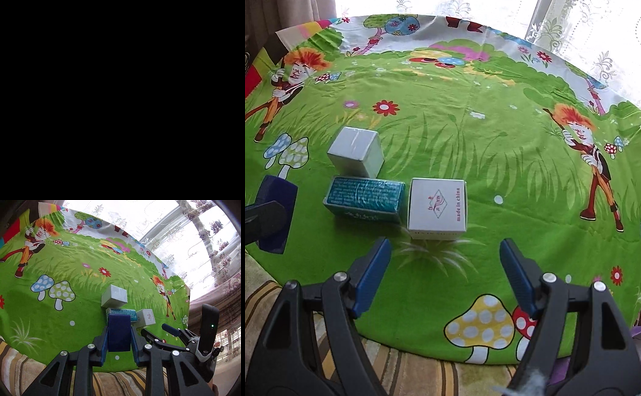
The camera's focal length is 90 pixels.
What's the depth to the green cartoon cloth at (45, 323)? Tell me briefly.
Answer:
Maybe 11.9 cm.
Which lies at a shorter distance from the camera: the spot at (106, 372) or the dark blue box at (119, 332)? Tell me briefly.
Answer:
The dark blue box at (119, 332), it seems.
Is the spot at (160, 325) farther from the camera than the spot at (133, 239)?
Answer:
No
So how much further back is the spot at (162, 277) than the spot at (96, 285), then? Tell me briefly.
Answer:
Something like 32.1 cm.
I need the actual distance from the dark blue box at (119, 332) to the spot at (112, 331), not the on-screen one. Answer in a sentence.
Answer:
I'd say 0.8 cm.
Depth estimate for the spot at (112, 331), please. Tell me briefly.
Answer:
Approximately 11.0 cm.
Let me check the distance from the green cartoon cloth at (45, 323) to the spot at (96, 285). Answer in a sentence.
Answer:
My estimate is 14.5 cm.
